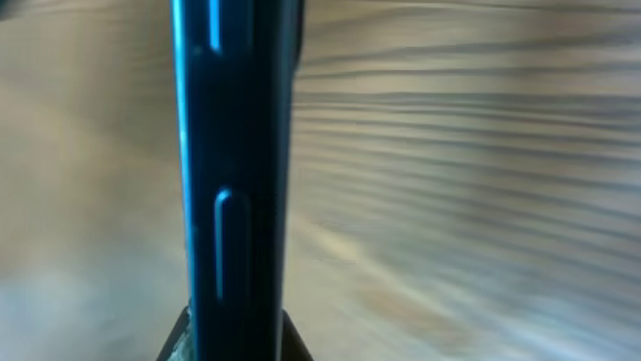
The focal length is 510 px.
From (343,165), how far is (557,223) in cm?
10.1

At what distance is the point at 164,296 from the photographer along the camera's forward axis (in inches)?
14.83

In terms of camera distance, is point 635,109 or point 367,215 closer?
point 635,109

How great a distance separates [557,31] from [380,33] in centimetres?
7.7

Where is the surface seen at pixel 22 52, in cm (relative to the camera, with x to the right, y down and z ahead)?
(-33.4, -14.3, 51.9)

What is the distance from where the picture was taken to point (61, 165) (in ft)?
1.552

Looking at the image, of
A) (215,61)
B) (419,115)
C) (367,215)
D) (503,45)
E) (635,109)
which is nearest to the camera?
(215,61)

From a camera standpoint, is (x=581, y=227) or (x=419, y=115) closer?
(x=581, y=227)

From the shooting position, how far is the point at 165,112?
0.357m

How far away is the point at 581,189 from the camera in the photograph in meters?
0.202

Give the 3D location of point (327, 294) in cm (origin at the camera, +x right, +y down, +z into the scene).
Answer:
(0.3, 6.1, 28.0)

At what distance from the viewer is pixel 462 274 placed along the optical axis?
23.3 cm

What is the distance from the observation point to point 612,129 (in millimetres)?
194

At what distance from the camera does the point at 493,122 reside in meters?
0.218

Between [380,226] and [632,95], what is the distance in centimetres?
11.6

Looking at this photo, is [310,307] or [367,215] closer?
[367,215]

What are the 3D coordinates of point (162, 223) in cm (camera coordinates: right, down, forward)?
(-11.9, 3.2, 37.1)

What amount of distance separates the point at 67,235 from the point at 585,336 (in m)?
0.441

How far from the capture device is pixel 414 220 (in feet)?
0.802

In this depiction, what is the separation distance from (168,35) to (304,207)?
6.65 inches

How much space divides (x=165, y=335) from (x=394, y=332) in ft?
0.665

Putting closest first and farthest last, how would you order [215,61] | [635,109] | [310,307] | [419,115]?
[215,61], [635,109], [419,115], [310,307]

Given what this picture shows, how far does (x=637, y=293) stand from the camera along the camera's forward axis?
19.5 cm
